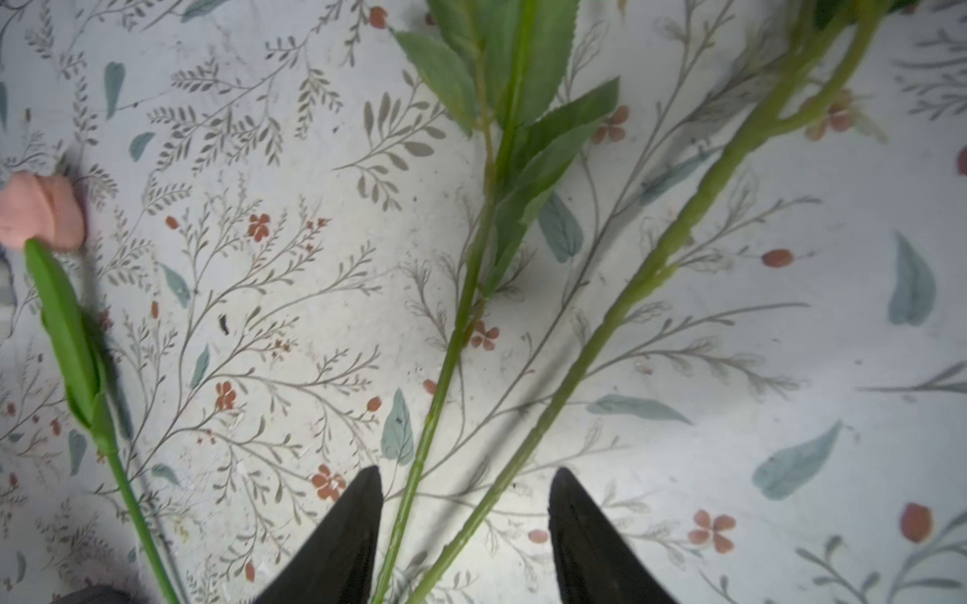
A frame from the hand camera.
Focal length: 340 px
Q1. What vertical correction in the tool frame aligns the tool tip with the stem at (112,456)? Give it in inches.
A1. 3.4 in down

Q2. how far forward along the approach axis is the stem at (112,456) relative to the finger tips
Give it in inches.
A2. 3.2 in

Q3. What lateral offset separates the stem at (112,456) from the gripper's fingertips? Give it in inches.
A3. 8.3 in left

